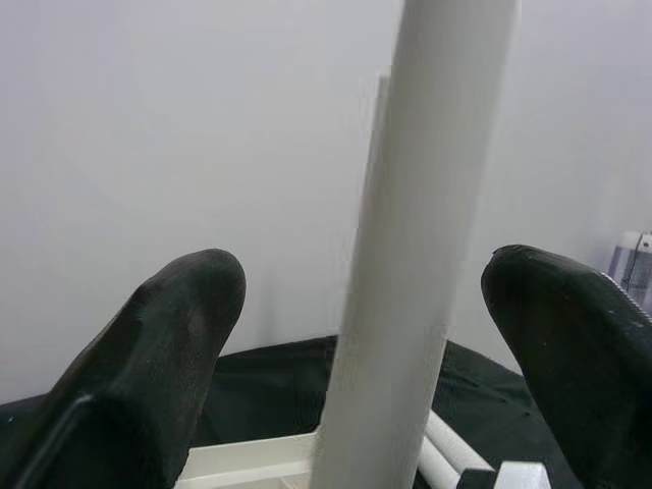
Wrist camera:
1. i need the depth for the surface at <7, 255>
42.9 cm or so.
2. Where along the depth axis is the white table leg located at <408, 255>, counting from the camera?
The white table leg located at <408, 255> sits about 8.0 cm away.
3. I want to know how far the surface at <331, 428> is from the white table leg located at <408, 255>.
roughly 4.4 cm
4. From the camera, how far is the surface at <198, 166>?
It's 53.1 cm away.
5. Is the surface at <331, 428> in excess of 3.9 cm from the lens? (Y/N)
Y
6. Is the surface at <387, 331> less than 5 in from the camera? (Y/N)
Y
